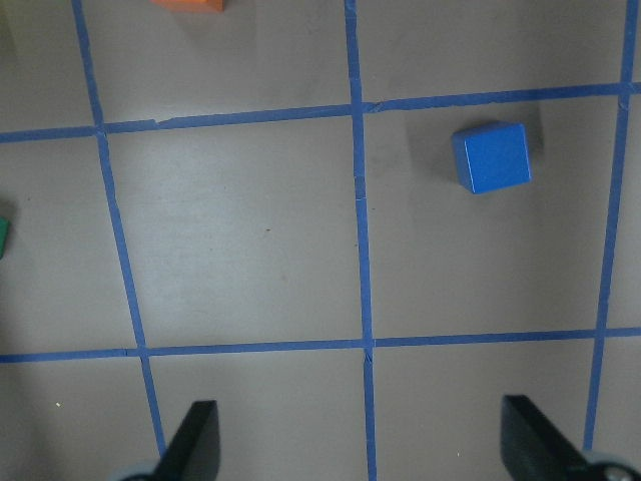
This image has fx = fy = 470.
The blue block is the target. How far do I shift sideways and vertically to align (millimeters)? No need to be exact. Format: JSON Use signs: + is right and up.

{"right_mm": 127, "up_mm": 101}

how far do I still have to push forward to be even with the blue block
(Unit: millimeters) No need to be exact. Format: JSON

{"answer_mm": 237}

